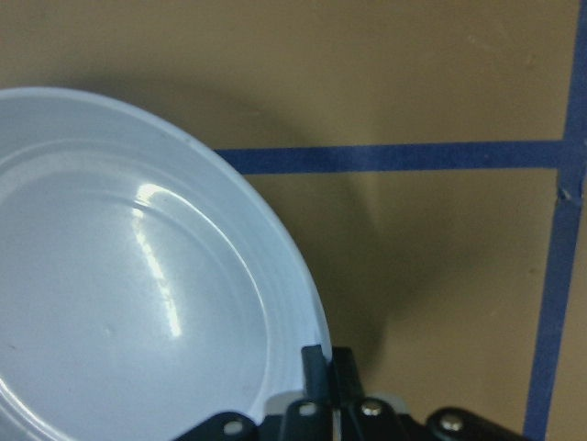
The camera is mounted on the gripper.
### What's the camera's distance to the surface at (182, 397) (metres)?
I'd estimate 0.19 metres.

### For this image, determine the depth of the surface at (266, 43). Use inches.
Close to 6 inches.

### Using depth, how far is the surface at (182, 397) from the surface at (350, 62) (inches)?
Roughly 6 inches in a straight line.

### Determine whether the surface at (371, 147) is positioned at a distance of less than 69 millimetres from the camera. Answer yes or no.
No

